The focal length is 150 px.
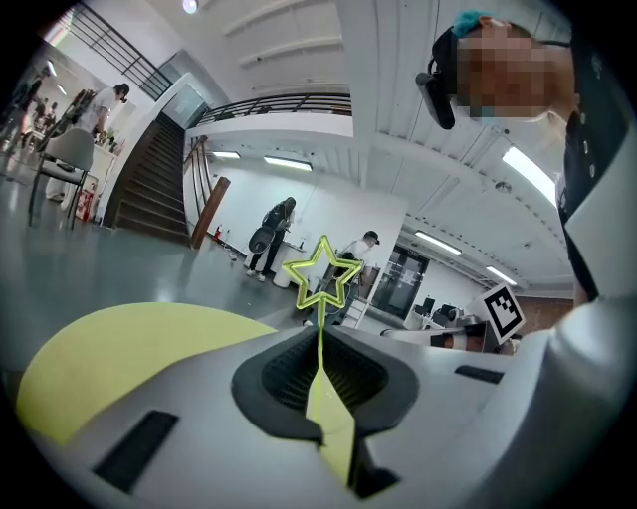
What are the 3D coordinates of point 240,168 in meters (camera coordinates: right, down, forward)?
(-2.236, -2.439, 3.644)

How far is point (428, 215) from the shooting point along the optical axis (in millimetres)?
2724

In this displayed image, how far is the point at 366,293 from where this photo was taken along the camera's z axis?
2424 millimetres

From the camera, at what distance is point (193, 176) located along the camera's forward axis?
2.36 metres

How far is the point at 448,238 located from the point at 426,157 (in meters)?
2.50

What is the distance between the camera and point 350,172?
2.70 meters

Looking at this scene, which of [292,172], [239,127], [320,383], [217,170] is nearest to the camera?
[320,383]

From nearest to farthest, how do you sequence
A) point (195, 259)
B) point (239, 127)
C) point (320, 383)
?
point (320, 383) < point (195, 259) < point (239, 127)

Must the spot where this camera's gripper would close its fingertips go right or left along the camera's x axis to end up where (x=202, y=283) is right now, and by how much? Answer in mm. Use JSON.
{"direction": "left", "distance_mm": 1151}

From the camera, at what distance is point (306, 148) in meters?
2.48

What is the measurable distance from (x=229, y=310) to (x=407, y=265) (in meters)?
5.17

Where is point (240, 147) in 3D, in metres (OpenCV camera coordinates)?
(-2.048, -2.779, 3.162)

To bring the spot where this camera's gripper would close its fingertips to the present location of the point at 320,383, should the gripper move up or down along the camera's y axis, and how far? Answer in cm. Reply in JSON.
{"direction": "down", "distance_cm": 25.8}

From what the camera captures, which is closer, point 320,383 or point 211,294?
point 320,383

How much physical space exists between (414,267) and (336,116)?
4824 mm

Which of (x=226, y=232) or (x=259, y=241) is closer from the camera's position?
(x=259, y=241)

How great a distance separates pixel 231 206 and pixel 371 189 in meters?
3.40

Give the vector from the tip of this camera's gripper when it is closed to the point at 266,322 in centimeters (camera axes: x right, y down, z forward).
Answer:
(-46.7, 54.3, 108.9)

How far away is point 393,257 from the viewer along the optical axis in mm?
4805

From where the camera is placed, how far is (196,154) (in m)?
2.53

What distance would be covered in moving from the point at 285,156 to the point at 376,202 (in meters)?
2.25

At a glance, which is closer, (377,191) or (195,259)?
(195,259)

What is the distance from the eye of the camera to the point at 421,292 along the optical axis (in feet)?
14.26

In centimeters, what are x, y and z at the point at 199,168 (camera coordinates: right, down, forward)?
(-244.7, -175.9, 234.5)

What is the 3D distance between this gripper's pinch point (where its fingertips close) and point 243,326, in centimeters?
39.6

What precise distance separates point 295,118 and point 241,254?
2.89 m

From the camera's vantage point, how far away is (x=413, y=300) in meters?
4.37
